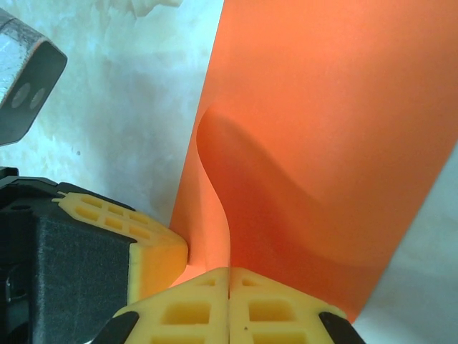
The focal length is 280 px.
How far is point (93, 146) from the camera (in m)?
0.195
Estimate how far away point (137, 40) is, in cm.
15.6
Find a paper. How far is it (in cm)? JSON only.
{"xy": [329, 143], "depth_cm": 9.7}
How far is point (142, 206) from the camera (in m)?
0.167
